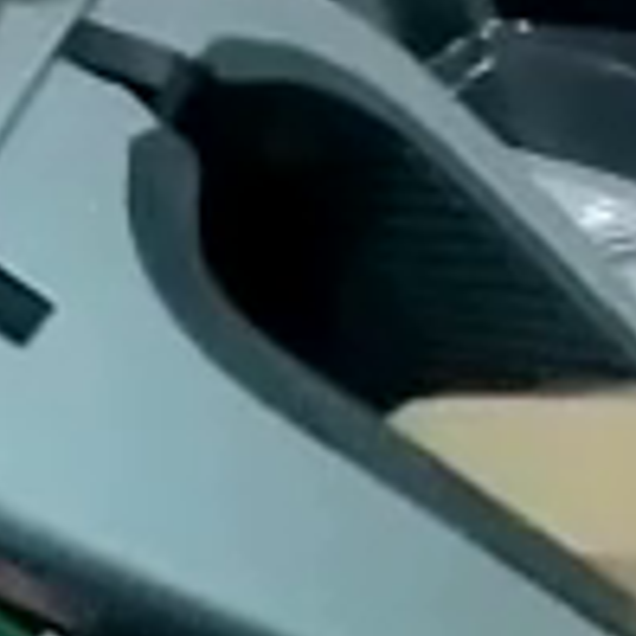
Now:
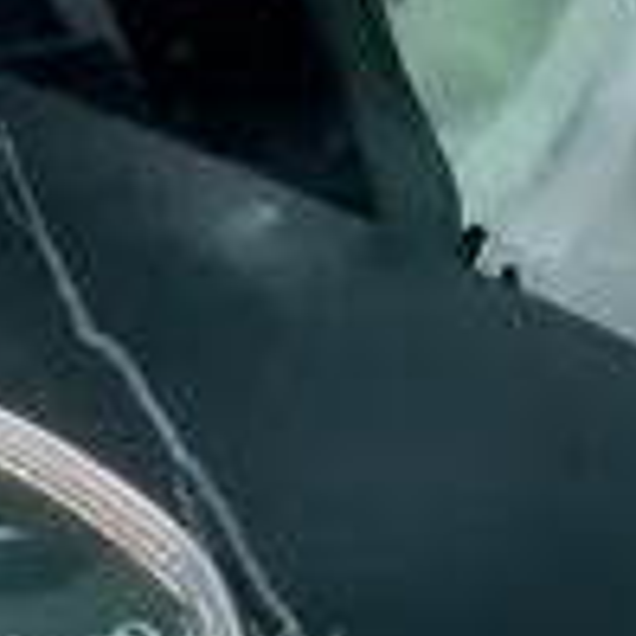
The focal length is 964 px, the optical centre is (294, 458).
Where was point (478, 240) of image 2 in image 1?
out of view
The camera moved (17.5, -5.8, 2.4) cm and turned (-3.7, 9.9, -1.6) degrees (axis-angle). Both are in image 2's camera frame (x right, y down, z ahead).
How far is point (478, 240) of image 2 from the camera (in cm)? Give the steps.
In image 1: out of view, so can't triangulate
Depth: about 78.4 cm
